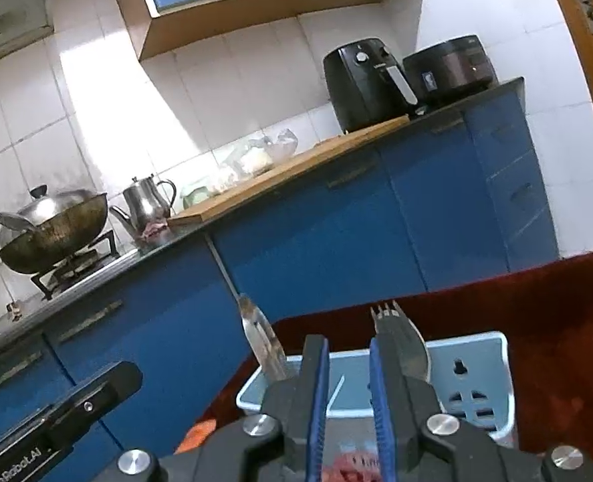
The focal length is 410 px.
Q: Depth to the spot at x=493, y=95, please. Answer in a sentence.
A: The camera is separated from the spot at x=493, y=95 by 119.1 cm.
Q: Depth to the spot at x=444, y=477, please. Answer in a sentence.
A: The camera is separated from the spot at x=444, y=477 by 6.6 cm.
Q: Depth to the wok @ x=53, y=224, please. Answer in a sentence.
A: The camera is separated from the wok @ x=53, y=224 by 75.3 cm.
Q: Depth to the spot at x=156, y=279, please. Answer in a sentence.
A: The camera is separated from the spot at x=156, y=279 by 74.4 cm.
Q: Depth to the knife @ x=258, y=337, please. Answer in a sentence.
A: The camera is separated from the knife @ x=258, y=337 by 32.0 cm.
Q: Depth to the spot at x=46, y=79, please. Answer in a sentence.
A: The camera is separated from the spot at x=46, y=79 by 103.5 cm.
